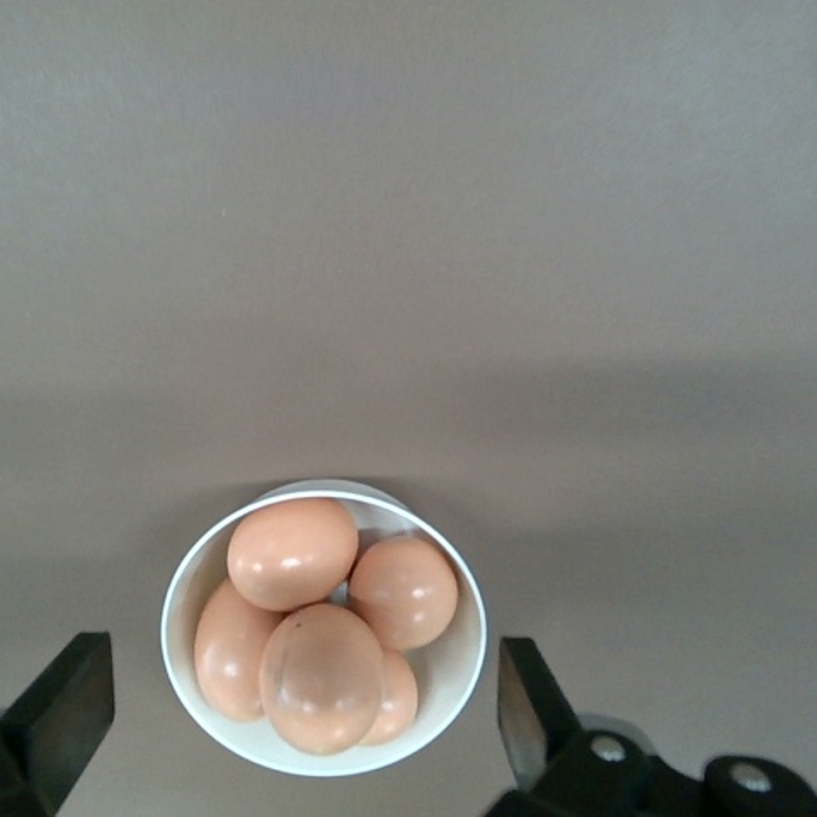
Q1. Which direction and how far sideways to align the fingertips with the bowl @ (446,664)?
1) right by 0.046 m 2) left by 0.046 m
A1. 1

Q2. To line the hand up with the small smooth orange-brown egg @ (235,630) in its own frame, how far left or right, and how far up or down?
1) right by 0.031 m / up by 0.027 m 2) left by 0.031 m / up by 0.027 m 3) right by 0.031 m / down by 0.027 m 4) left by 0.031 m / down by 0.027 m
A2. 4

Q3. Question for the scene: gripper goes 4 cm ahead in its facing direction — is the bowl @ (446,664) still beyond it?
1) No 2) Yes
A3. 2

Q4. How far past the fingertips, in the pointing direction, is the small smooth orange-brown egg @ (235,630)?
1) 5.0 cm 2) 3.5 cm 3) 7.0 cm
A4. 3

